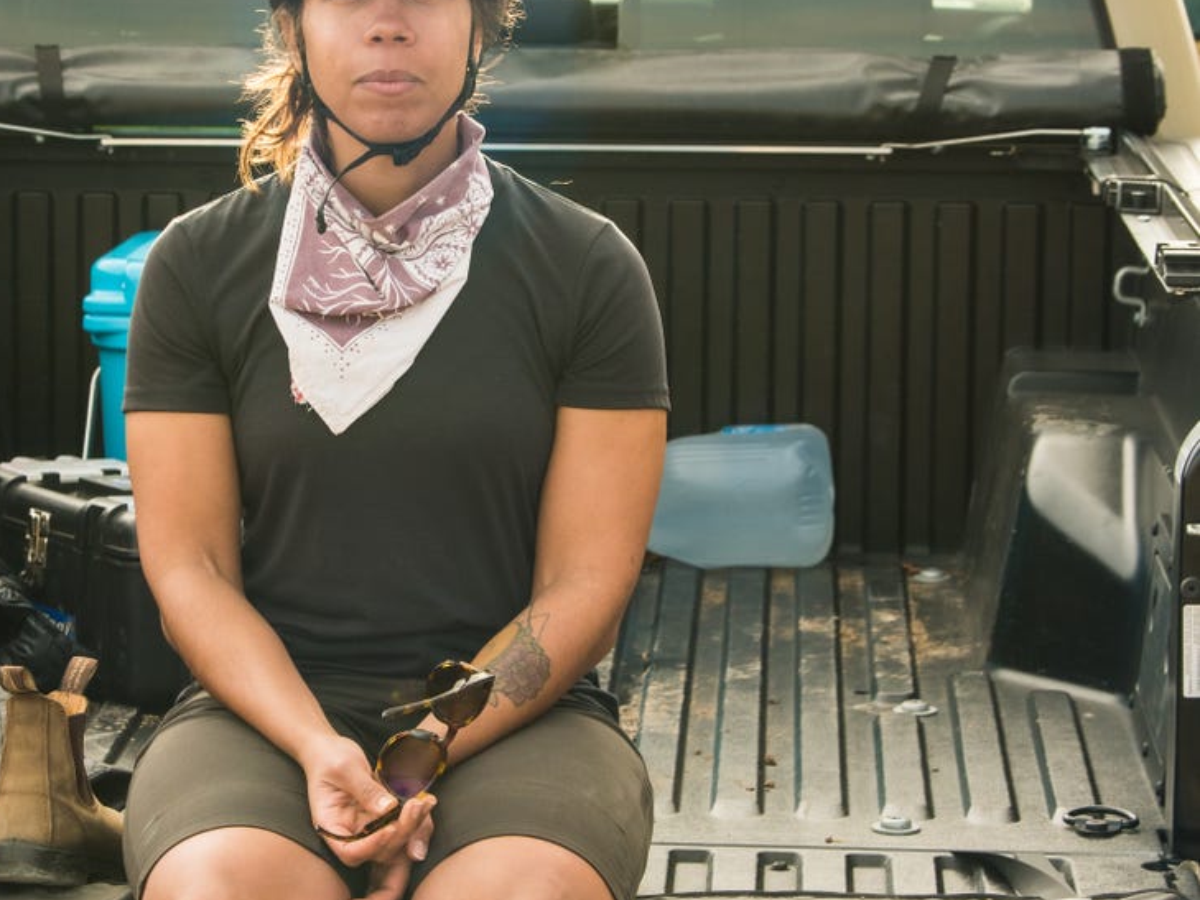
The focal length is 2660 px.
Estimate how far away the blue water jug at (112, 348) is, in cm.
456.6
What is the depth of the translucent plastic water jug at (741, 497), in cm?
456.6
